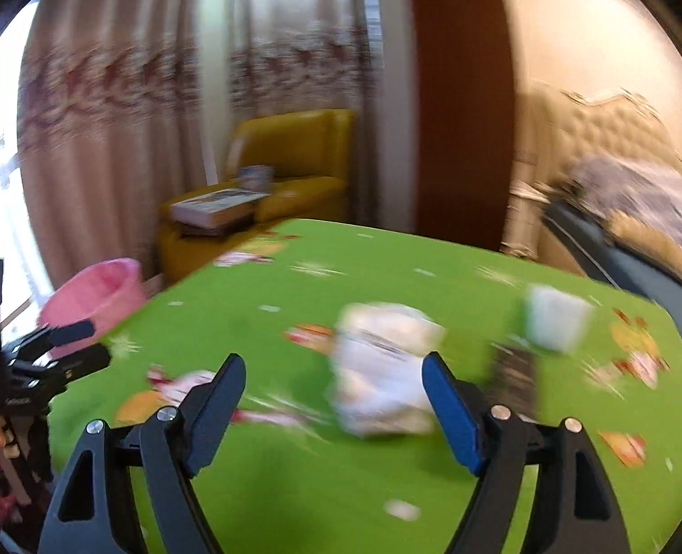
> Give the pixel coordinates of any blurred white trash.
x=380, y=373
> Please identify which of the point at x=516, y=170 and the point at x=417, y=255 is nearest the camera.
I'd say the point at x=417, y=255.
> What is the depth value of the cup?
Approximately 7.8 inches.
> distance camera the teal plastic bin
I can't see the teal plastic bin here.
